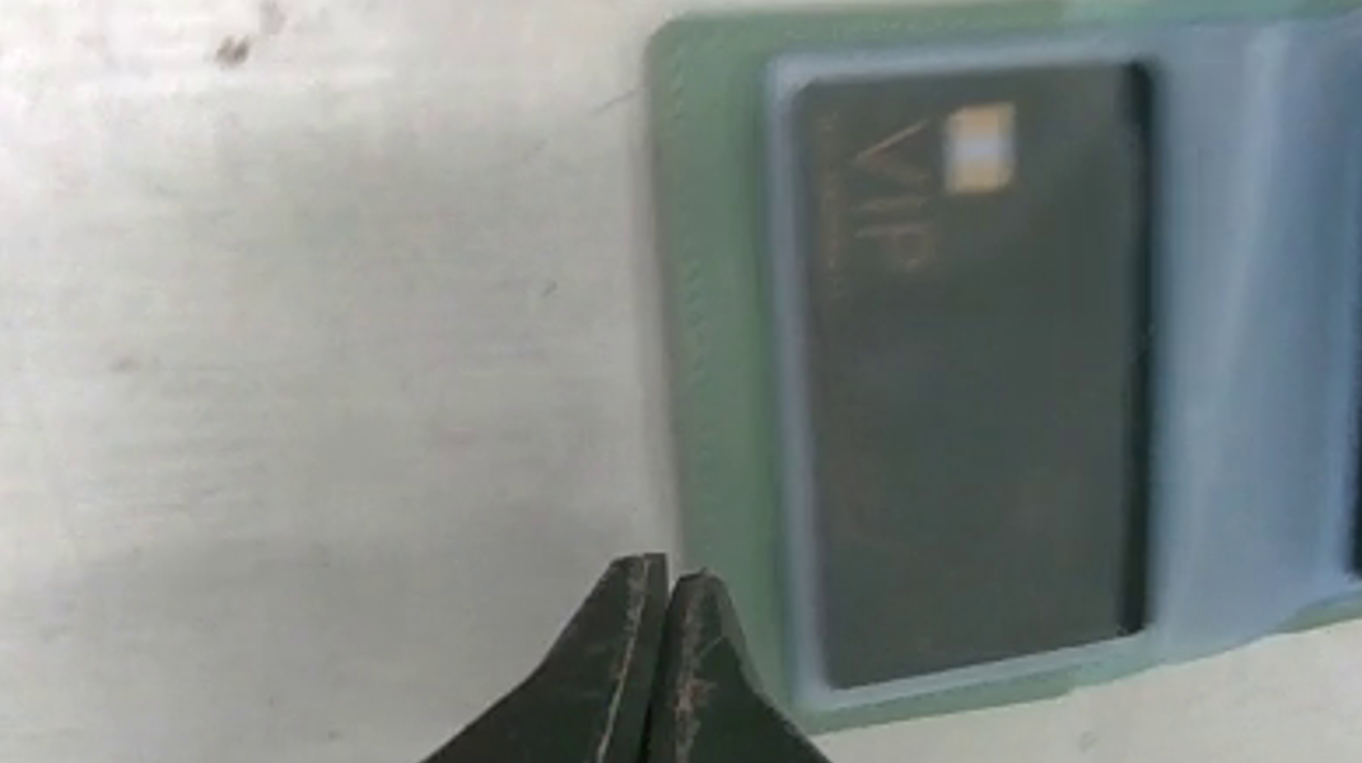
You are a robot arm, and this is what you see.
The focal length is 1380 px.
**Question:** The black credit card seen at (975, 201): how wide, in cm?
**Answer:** 5.0 cm

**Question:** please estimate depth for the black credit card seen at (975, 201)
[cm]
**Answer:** 18.9 cm

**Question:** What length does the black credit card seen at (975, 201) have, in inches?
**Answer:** 3.3 in

